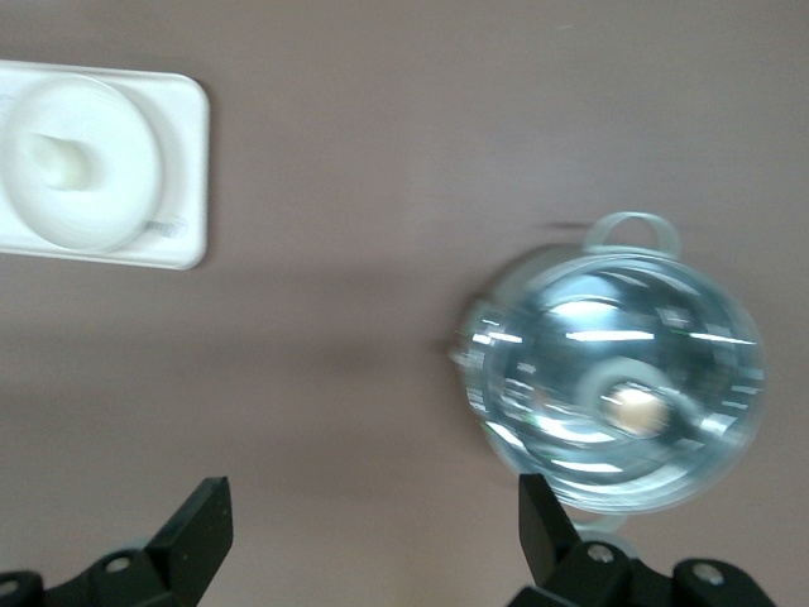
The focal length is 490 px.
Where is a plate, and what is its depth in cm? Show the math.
Pixel: (124, 195)
Endpoints: (81, 76), (81, 249)
Span in pixels = 249 - 76 = 173 px
Actual span ~ 19.9 cm
Depth = focal length * actual span / span in pixels = 490 * 19.9 / 173 = 56.4 cm
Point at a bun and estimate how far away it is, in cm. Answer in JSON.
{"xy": [62, 162], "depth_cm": 55.0}
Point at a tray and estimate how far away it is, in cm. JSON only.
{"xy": [183, 177], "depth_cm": 56.5}
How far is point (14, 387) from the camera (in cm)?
63.6
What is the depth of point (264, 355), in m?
0.597
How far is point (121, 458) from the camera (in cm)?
63.7
